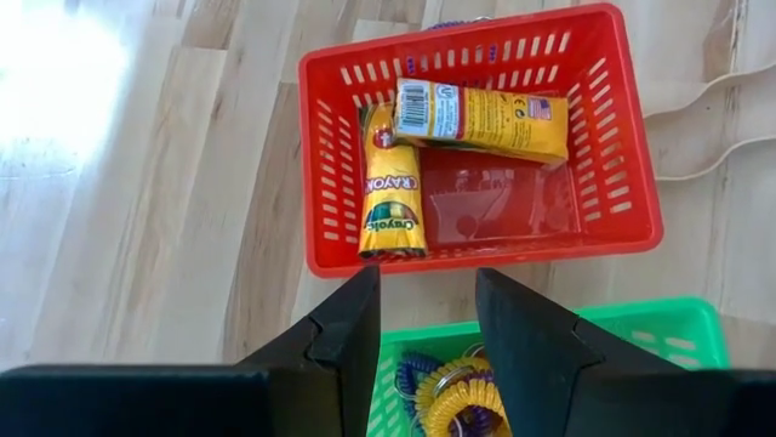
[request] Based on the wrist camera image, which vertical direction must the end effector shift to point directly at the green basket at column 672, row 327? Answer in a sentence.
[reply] It's down.
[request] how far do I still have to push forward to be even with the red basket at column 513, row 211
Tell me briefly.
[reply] Approx. 114 mm.
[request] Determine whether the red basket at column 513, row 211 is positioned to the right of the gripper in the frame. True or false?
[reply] true
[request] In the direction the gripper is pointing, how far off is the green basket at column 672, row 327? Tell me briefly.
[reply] Approximately 46 mm.
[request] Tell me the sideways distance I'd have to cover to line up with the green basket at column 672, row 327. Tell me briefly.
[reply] Something like 111 mm right.
